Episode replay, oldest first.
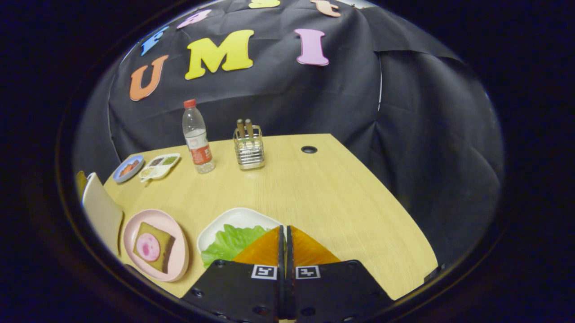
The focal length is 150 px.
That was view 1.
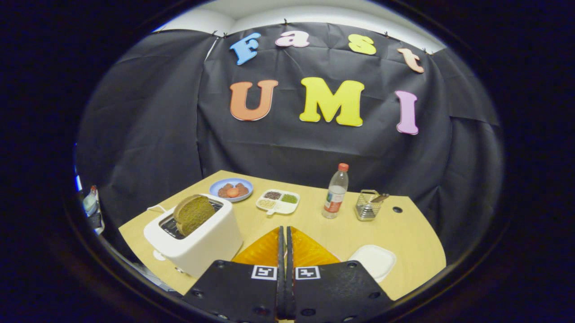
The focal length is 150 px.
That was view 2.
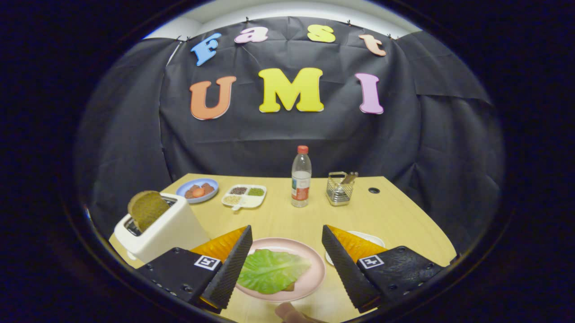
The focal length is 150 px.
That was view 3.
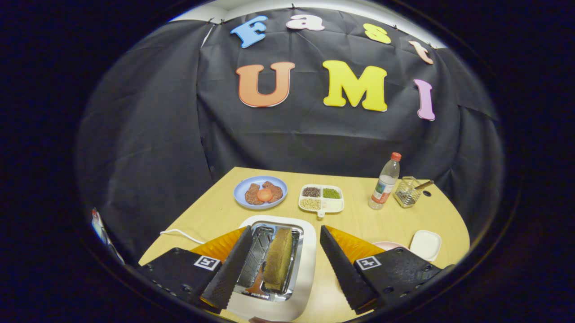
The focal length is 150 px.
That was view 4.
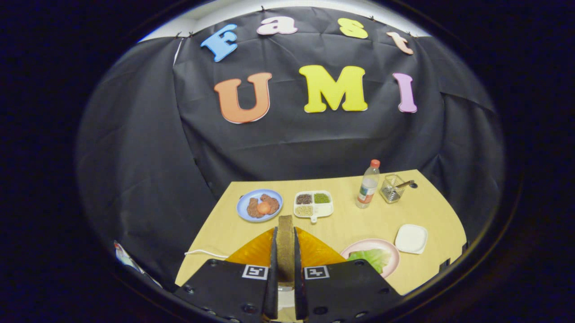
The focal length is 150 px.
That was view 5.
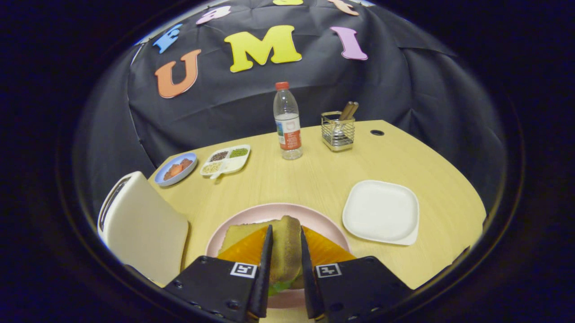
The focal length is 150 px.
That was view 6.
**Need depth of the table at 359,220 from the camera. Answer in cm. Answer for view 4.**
39.3

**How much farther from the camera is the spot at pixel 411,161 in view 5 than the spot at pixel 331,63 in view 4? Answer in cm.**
24.0

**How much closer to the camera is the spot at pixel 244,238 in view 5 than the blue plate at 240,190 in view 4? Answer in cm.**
9.0

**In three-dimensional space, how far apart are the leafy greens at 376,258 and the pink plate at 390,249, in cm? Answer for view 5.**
6.6

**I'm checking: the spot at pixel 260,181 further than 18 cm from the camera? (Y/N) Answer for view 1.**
Y

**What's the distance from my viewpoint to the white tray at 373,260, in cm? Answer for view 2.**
26.0

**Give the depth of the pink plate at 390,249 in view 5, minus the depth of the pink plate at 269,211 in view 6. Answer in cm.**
5.6

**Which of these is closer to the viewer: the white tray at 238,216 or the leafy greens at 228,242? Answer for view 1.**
leafy greens

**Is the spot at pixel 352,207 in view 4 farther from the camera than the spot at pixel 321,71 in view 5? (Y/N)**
N

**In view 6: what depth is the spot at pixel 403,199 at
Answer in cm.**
20.8

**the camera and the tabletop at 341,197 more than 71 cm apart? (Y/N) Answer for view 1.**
N

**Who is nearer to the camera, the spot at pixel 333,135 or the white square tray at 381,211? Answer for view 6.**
white square tray at 381,211

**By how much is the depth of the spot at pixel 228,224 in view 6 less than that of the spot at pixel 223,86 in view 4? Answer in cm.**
41.5

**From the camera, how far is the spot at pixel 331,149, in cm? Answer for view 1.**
53.4

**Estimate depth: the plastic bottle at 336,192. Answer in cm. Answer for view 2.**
45.7

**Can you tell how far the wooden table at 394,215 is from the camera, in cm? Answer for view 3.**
37.5

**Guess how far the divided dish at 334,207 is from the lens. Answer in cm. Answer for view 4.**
45.0

